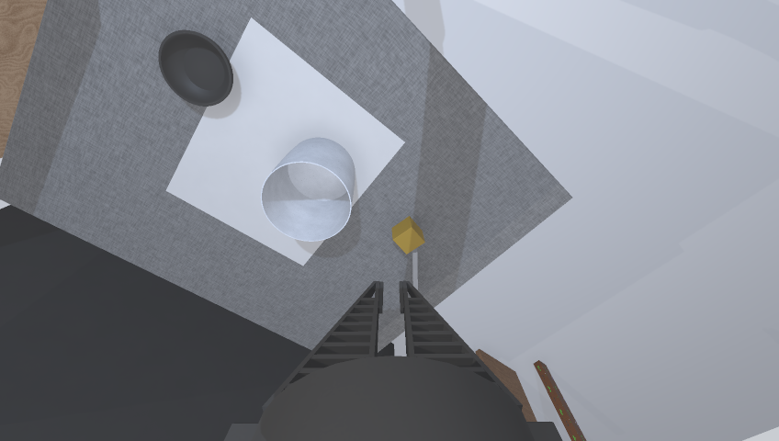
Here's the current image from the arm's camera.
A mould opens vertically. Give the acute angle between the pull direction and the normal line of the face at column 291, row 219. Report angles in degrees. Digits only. 90
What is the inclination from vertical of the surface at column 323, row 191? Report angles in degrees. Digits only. 90
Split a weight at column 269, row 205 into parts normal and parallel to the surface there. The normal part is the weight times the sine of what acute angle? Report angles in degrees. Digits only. 0
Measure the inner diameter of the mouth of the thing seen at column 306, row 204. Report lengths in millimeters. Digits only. 127
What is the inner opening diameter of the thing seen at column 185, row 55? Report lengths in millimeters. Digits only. 94
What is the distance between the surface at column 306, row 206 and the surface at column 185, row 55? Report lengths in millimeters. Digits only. 291
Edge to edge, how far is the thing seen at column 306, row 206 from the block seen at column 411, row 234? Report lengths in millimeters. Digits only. 118
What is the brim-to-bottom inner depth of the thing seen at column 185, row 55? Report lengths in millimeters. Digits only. 26
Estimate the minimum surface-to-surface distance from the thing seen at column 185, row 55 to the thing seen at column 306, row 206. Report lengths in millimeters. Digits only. 120
